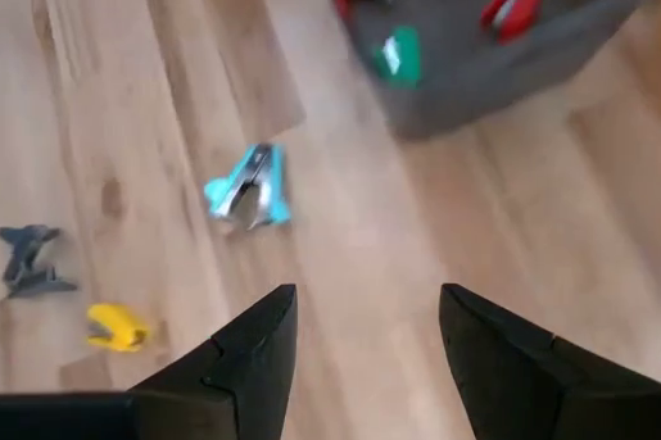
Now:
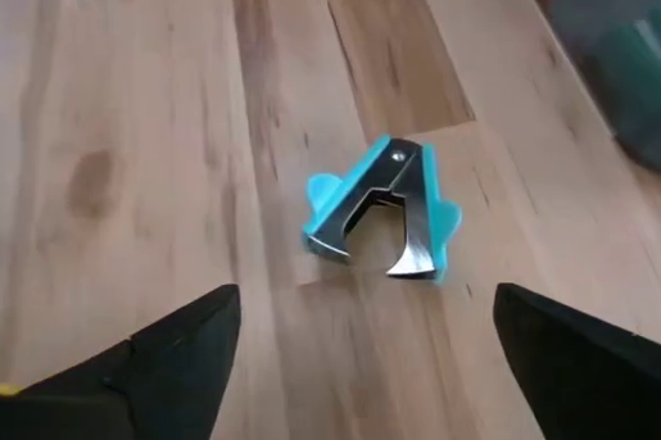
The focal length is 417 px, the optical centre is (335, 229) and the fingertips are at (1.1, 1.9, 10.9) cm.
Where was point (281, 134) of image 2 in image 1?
[202, 151]
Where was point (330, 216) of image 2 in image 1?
[222, 201]
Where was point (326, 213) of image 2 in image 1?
[219, 200]
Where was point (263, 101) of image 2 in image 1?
[190, 132]
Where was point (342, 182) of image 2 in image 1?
[227, 181]
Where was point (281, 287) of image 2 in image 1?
[216, 238]
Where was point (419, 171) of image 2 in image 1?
[268, 165]
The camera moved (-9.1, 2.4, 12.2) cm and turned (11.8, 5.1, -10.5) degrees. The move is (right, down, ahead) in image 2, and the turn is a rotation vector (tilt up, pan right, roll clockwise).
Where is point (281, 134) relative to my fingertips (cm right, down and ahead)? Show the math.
Match in image 1: (202, 151)
Lens distortion: small
Corrected for the turn = (202, 151) rotated by (-11.8, -5.1, 10.5) degrees = (172, 210)
Disparity in x = 172 - 281 = -109 px
Pixels from centre = 172 - 335 = -163 px
Depth = (focal length · move right - pixels from centre · move ahead) / disparity = (417 · (-9.1) - (-163) · 12.2) / (-109) = (-3794.7 - (-1988.6)) / (-109) = -1806.1 / (-109) = 16.6 cm
Right of the camera = (x - centre x) · depth / focal length = (281 - 335) · 16.6 / 417 = -2.1 cm
Down from the camera = (y - centre y) · depth / focal length = (134 - 229) · 16.6 / 417 = -3.8 cm
Offset = (right, down, depth) - fingertips = (-2.1, -3.8, 16.6) - (1.1, 1.9, 10.9) = (-3.2, -5.7, 5.7) cm
If I closed now, would that point be between the fingertips? no
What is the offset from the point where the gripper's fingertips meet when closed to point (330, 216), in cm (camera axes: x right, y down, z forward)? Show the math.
Match in image 1: (222, 201)
Lens distortion: small
Corrected for the turn = (222, 201) rotated by (-11.8, -5.1, 10.5) degrees = (180, 263)
Disparity in x = 180 - 330 = -150 px
Pixels from centre = 180 - 335 = -155 px
Depth = (focal length · move right - pixels from centre · move ahead) / disparity = (417 · (-9.1) - (-155) · 12.2) / (-150) = (-3794.7 - (-1891)) / (-150) = -1903.7 / (-150) = 12.7 cm
Right of the camera = (x - centre x) · depth / focal length = (330 - 335) · 12.7 / 417 = -0.2 cm
Down from the camera = (y - centre y) · depth / focal length = (216 - 229) · 12.7 / 417 = -0.4 cm
Offset = (right, down, depth) - fingertips = (-0.2, -0.4, 12.7) - (1.1, 1.9, 10.9) = (-1.3, -2.3, 1.8) cm
If I closed now, would that point be between the fingertips? no
